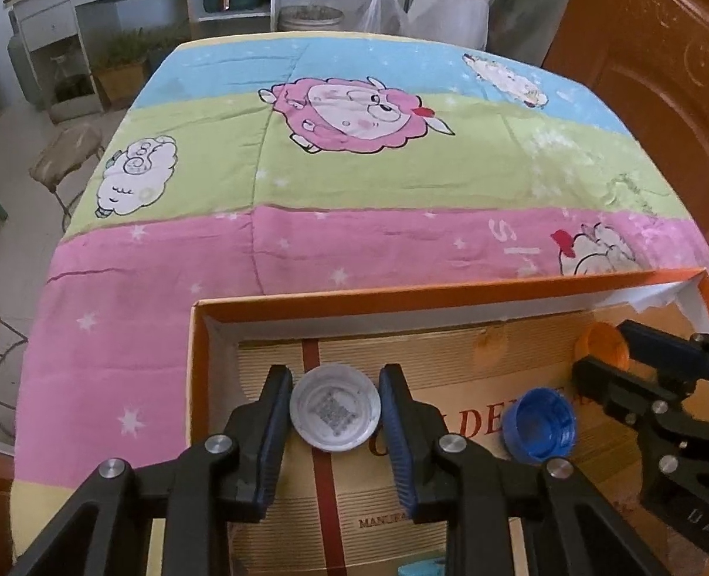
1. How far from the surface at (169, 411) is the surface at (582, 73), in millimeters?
~941 millimeters.
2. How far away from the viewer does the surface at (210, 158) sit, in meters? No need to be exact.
~0.19 meters.
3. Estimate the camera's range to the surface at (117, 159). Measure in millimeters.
~185 millimeters.
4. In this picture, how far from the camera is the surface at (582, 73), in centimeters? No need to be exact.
~60 centimeters.
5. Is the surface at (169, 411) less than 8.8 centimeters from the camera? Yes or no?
No.
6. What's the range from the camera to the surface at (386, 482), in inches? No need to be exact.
~4 inches.
